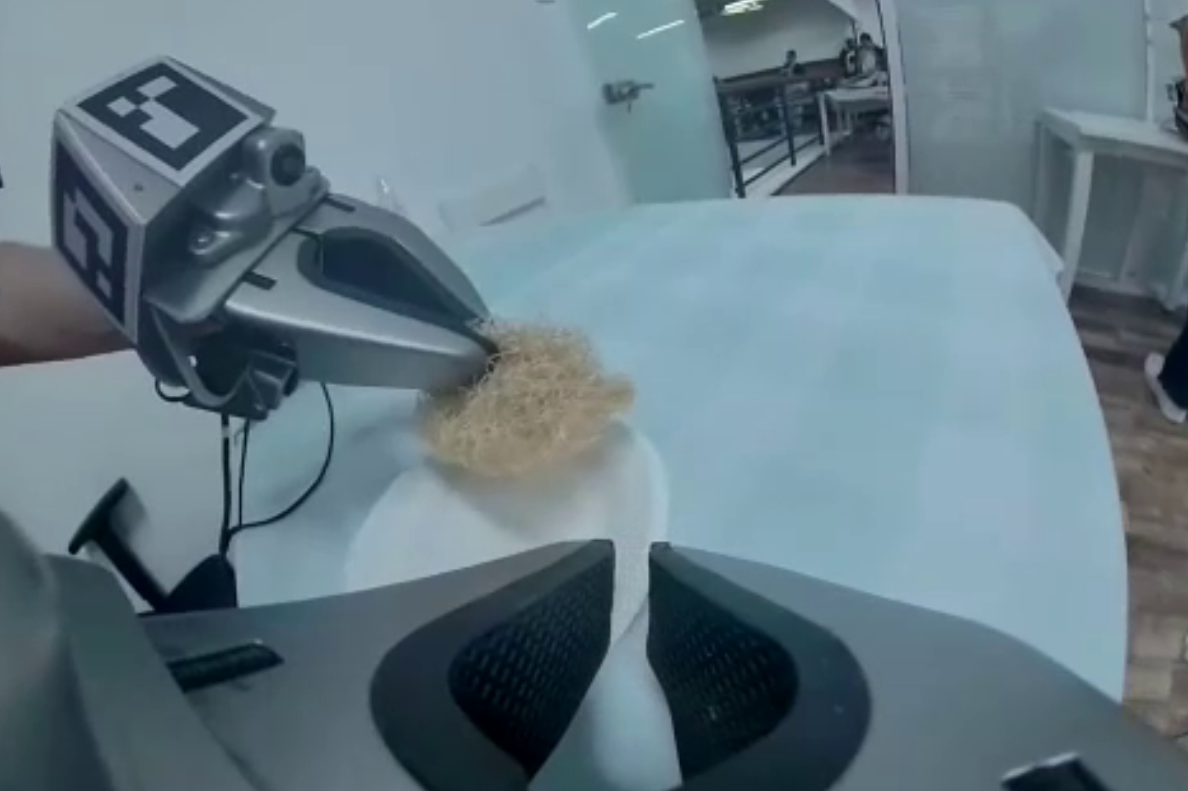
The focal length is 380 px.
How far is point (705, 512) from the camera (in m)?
0.134
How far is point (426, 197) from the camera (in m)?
0.861
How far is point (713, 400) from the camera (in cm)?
18.2
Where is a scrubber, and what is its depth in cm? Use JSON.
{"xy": [525, 400], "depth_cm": 13.5}
